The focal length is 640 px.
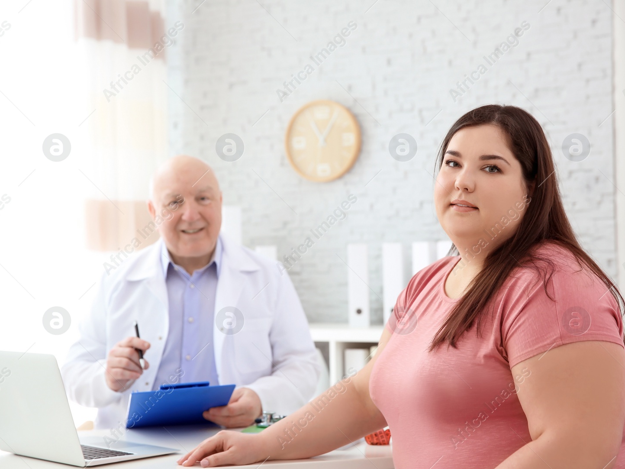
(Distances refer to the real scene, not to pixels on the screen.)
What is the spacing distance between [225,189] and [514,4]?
2273 millimetres

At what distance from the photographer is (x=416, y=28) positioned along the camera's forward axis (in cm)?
407

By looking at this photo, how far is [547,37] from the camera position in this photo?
12.2 feet

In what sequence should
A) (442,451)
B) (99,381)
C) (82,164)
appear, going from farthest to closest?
(82,164), (99,381), (442,451)

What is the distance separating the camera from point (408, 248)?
13.3ft

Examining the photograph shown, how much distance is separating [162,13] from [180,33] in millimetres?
284

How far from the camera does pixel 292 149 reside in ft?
14.4

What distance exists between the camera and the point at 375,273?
415 cm

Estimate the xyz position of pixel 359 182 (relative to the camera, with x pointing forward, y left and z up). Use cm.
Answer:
(422, -31, 35)

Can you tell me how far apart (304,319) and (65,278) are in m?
1.66

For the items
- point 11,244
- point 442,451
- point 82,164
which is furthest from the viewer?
point 82,164

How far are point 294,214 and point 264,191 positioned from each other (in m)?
0.29

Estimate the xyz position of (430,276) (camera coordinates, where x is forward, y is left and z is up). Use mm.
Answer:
(1602, -297, -105)

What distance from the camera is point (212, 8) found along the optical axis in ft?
15.3

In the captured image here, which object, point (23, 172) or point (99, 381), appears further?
point (23, 172)

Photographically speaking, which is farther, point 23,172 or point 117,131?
point 117,131

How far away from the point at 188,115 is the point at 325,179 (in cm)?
122

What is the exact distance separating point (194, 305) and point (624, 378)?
1.72 metres

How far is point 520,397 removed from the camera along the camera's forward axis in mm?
1123

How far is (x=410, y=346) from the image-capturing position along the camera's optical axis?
1388 millimetres

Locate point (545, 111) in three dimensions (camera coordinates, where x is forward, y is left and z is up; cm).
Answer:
(372, -137, 72)

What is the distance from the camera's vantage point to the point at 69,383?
90.4 inches

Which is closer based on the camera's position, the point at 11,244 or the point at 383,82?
the point at 11,244
